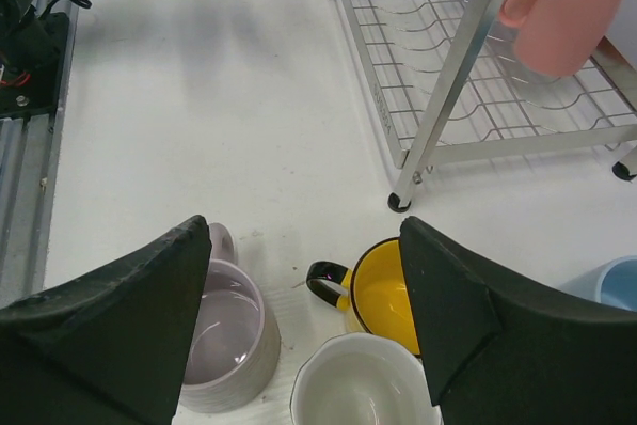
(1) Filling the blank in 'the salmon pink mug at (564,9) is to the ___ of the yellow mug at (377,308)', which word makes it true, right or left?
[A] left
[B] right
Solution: [B] right
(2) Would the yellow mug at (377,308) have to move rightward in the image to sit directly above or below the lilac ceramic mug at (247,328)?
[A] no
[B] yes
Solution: [A] no
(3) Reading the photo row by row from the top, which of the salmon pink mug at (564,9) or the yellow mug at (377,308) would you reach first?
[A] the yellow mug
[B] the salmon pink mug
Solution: [B] the salmon pink mug
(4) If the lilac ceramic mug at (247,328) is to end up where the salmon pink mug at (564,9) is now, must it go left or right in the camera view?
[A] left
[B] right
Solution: [B] right
